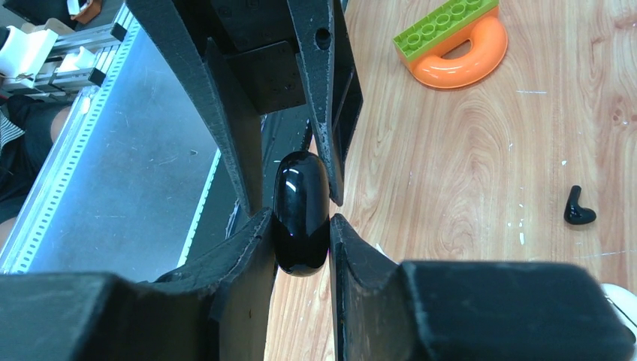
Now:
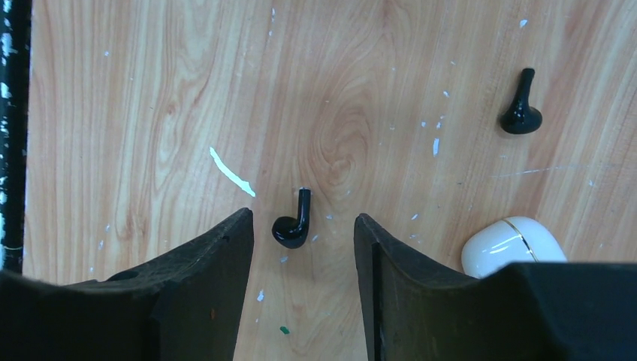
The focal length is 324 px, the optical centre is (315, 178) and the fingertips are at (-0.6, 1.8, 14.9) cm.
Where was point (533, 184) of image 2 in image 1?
[615, 264]
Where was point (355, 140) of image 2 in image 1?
[464, 236]
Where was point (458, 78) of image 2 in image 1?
[527, 196]
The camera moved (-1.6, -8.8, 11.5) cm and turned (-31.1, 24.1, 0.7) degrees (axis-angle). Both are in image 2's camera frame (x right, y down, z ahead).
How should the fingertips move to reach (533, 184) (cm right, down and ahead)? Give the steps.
In image 1: (615, 264)
Lens distortion: small
Corrected for the turn = (615, 264) rotated by (31.1, -24.1, -0.7) degrees = (425, 80)
Disparity in x = 425 - 533 = -108 px
Pixels from centre = 425 - 315 = 110 px
Depth = (focal length · move right - pixels from centre · move ahead) / disparity = (324 · (-1.6) - 110 · 11.5) / (-108) = (-518.4 - 1265) / (-108) = -1783.4 / (-108) = 16.5 cm
Right of the camera ≈ 11.3 cm
Down from the camera ≈ 0.3 cm
Offset = (right, down, depth) - fingertips = (11.3, 0.3, 16.5) - (-0.6, 1.8, 14.9) = (11.9, -1.5, 1.6) cm
Would the fingertips close on that exact spot? no
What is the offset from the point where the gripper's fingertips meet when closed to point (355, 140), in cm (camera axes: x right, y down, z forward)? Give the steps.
In image 1: (464, 236)
Lens distortion: small
Corrected for the turn = (464, 236) rotated by (31.1, -24.1, -0.7) degrees = (319, 53)
Disparity in y = 53 - 140 = -87 px
Pixels from centre = 53 - 178 = -125 px
Depth = (focal length · move down - pixels from centre · move ahead) / disparity = (324 · (-8.8) - (-125) · 11.5) / (-87) = (-2851.2 - (-1437.5)) / (-87) = -1413.7 / (-87) = 16.2 cm
Right of the camera = (x - centre x) · depth / focal length = (355 - 315) · 16.2 / 324 = 2.0 cm
Down from the camera = (y - centre y) · depth / focal length = (140 - 178) · 16.2 / 324 = -1.9 cm
Offset = (right, down, depth) - fingertips = (2.0, -1.9, 16.2) - (-0.6, 1.8, 14.9) = (2.6, -3.7, 1.3) cm
Would the fingertips close on that exact spot? no
